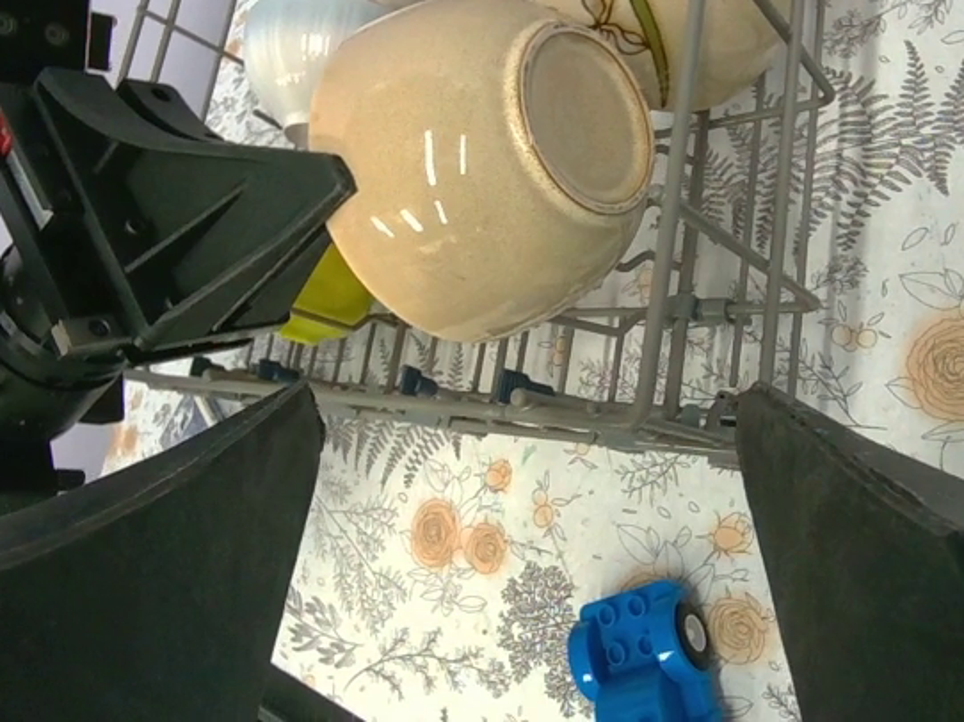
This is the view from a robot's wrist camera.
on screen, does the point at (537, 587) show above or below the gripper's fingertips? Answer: In the frame, the point at (537, 587) is below the gripper's fingertips.
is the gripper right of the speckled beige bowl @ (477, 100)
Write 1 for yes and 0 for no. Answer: 1
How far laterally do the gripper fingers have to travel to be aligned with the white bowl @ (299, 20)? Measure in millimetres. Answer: For the fingers to line up with the white bowl @ (299, 20), the hand should shift 128 mm to the left.
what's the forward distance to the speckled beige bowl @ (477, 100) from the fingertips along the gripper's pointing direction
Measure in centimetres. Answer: Projected onto the approach axis, the distance from the fingertips to the speckled beige bowl @ (477, 100) comes to 9.4 cm.
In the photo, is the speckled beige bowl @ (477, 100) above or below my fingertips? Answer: The speckled beige bowl @ (477, 100) appears above the fingertips in the photo.
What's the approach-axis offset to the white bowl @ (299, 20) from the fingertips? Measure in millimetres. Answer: In the pointing direction, the distance still to close between the jaws and the white bowl @ (299, 20) is 312 mm.
